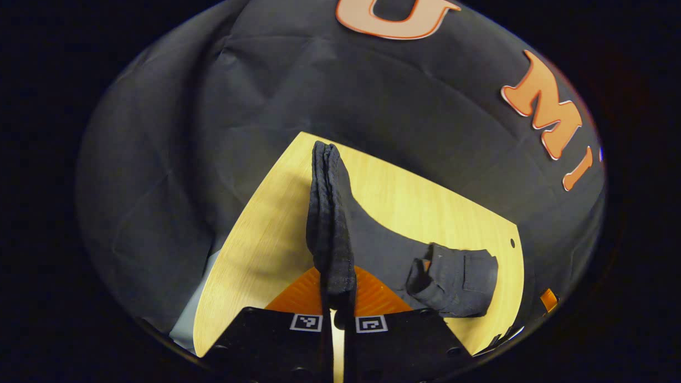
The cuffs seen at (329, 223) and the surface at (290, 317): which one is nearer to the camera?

surface at (290, 317)

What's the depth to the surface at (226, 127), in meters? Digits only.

0.447

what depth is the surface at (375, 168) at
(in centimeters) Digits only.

51.5

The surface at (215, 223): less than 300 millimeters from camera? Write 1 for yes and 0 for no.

0

